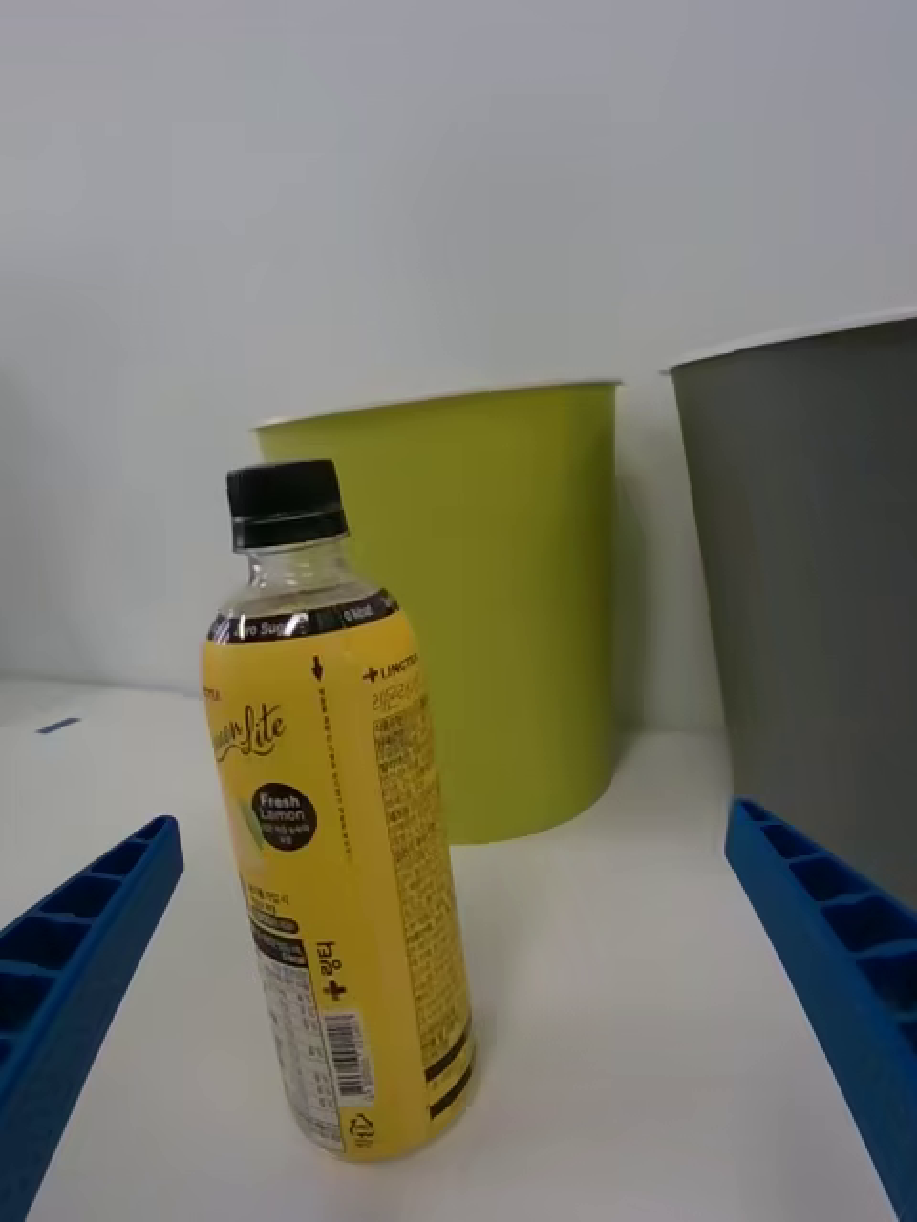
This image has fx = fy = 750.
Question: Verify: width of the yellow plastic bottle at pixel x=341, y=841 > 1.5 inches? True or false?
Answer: true

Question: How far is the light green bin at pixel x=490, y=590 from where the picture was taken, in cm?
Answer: 36.0

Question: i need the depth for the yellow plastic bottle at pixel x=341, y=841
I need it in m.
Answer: 0.198

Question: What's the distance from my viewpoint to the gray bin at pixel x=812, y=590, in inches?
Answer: 10.8

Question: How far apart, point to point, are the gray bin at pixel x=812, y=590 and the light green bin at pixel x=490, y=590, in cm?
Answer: 14.3

